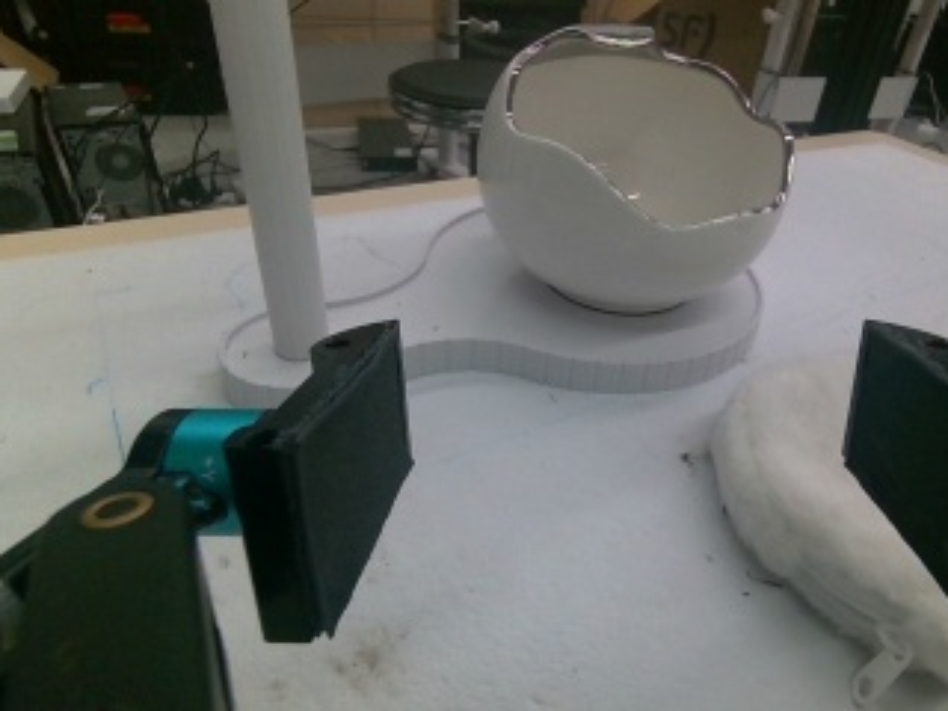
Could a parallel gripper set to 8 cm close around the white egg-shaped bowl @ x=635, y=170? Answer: no
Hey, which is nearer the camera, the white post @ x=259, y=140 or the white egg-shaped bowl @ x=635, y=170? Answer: That's the white post.
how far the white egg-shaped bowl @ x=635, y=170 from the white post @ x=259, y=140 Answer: I get 19.2 cm.
